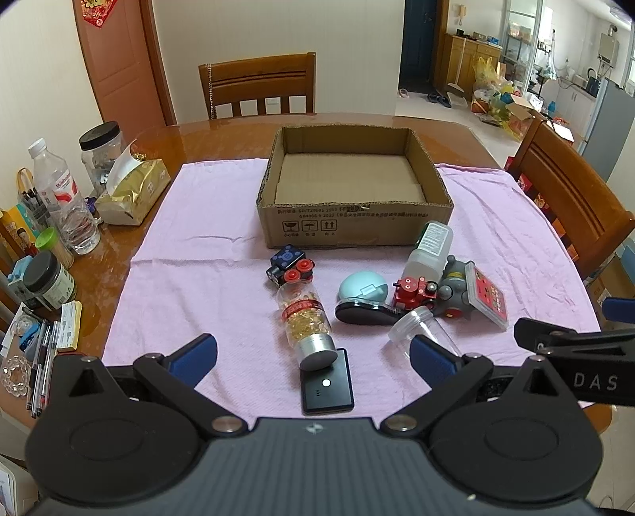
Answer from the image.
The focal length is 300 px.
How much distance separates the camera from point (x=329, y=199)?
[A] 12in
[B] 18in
[B]
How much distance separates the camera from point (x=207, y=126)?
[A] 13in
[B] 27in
[B]
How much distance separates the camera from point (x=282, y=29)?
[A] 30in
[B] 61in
[B]
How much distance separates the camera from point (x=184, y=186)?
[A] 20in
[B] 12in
[A]
